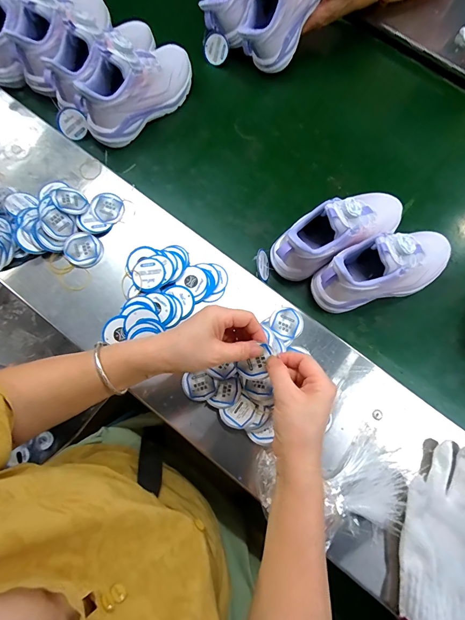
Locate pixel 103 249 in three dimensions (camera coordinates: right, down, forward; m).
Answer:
(-0.189, -0.089, 0.485)

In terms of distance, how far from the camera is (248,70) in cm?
62.1

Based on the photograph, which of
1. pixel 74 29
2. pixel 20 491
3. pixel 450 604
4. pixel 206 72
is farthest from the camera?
pixel 206 72

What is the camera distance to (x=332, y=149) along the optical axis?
0.59 metres

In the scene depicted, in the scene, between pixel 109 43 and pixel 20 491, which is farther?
pixel 109 43

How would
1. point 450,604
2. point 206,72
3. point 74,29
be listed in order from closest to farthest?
point 450,604
point 74,29
point 206,72

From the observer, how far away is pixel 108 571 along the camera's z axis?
257mm

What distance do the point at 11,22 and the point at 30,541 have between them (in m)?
0.68

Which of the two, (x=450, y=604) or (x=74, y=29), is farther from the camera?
(x=74, y=29)

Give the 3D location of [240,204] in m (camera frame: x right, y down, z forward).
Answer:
(0.013, -0.176, 0.556)

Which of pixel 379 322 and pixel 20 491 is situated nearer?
pixel 20 491

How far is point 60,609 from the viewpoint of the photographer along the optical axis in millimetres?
220

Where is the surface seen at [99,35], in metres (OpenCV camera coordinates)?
(-0.200, -0.411, 0.503)

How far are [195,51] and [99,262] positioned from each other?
1.946 feet

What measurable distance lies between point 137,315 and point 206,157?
308 millimetres

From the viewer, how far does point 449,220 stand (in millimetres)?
564

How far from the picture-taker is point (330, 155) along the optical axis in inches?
22.97

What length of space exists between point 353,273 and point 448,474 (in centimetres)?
28.9

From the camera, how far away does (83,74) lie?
50.3 cm

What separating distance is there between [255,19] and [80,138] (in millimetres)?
356

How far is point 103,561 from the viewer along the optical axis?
25.5 cm

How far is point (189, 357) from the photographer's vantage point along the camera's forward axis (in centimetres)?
32.8

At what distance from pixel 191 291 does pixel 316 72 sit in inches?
19.86
